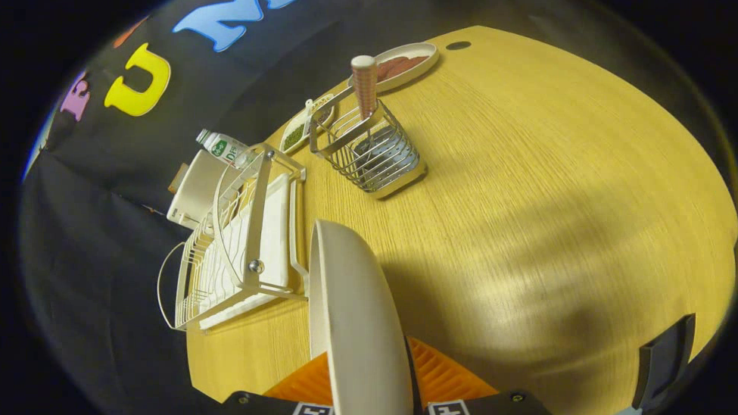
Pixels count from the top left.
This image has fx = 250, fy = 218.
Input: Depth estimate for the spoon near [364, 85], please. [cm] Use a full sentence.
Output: The spoon near [364, 85] has a depth from the camera of 14 cm.
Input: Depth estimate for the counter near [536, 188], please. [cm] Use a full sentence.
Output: The counter near [536, 188] has a depth from the camera of 17 cm.
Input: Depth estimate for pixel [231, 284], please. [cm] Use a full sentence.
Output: Pixel [231, 284] has a depth from the camera of 37 cm.
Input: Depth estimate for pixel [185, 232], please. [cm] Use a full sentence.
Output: Pixel [185, 232] has a depth from the camera of 92 cm.
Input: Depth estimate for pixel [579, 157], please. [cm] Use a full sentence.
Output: Pixel [579, 157] has a depth from the camera of 16 cm.
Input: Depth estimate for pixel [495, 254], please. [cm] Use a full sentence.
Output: Pixel [495, 254] has a depth from the camera of 17 cm.
